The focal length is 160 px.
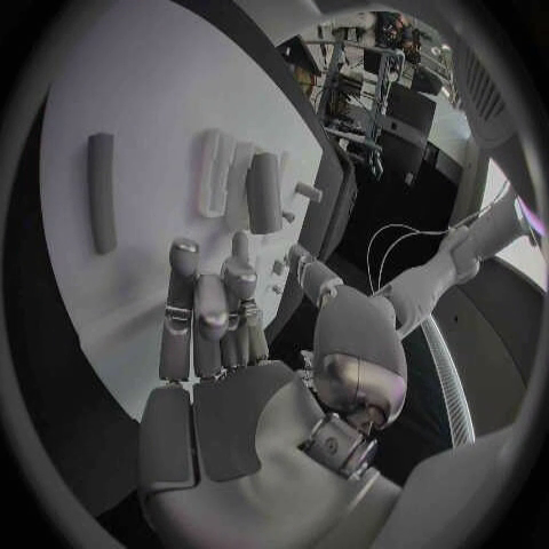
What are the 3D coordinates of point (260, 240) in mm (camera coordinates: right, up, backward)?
(-15, 38, -215)

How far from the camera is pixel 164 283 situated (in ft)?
0.374

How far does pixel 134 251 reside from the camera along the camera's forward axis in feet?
0.272

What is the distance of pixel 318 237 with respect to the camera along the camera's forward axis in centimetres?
56.3

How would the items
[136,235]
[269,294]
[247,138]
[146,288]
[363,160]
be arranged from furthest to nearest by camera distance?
[363,160]
[269,294]
[247,138]
[146,288]
[136,235]

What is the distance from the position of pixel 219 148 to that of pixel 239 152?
0.072 ft

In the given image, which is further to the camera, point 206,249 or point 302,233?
point 302,233

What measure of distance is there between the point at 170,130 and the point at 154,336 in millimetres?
143

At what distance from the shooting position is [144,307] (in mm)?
104

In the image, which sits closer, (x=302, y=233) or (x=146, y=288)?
(x=146, y=288)

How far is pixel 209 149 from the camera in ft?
0.327

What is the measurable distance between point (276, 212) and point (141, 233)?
0.381ft

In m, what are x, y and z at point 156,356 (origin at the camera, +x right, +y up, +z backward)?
(-0.123, -0.071, -0.130)

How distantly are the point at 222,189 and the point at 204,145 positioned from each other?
3.4 cm

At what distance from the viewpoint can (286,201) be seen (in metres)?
0.229

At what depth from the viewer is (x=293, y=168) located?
0.211 m

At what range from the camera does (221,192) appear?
123mm

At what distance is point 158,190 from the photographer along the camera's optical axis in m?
0.083

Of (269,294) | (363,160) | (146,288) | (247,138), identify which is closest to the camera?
(146,288)

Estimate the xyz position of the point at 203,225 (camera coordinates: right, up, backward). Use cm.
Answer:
(-6.1, 3.5, -12.8)

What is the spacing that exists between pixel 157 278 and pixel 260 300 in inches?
8.15

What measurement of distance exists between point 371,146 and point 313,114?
2.785 ft

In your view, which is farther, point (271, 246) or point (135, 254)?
point (271, 246)
